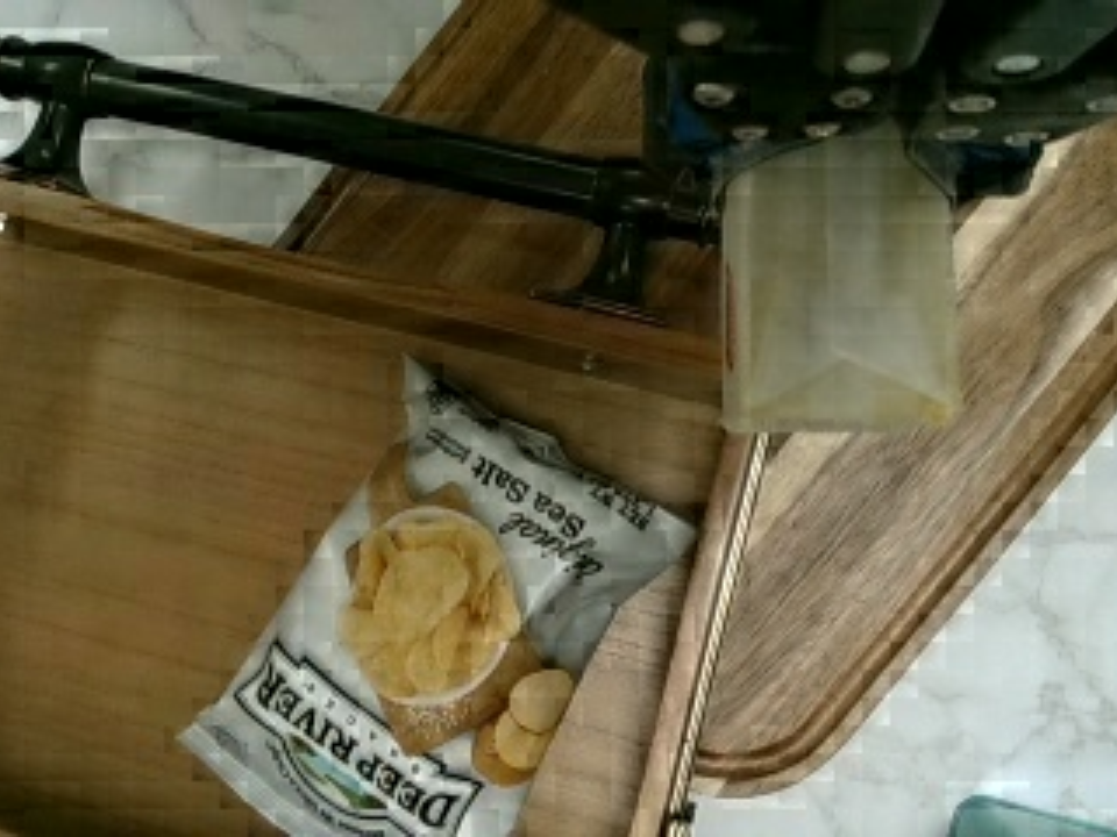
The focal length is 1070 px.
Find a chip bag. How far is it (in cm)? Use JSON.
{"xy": [441, 636], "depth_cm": 37.7}
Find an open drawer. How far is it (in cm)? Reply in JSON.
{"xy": [120, 524], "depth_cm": 44.7}
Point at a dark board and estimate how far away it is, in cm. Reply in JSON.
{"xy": [975, 507], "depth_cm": 42.1}
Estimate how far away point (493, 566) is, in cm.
37.9
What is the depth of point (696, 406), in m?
0.417
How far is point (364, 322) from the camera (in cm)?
43.8
